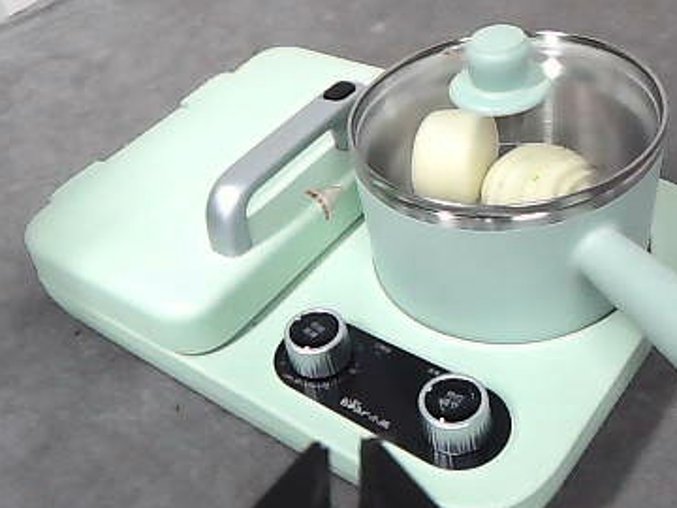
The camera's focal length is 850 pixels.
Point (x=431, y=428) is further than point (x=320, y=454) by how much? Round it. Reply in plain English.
How much farther point (x=431, y=428) is than point (x=320, y=454) from the camera: 10in.
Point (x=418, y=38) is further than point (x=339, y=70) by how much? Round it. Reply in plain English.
How much farther point (x=418, y=38) is than point (x=339, y=70) from the camera: 8in.
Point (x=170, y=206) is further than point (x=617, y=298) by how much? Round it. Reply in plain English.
How much farther point (x=170, y=206) is than point (x=617, y=298) from the camera: 5in.
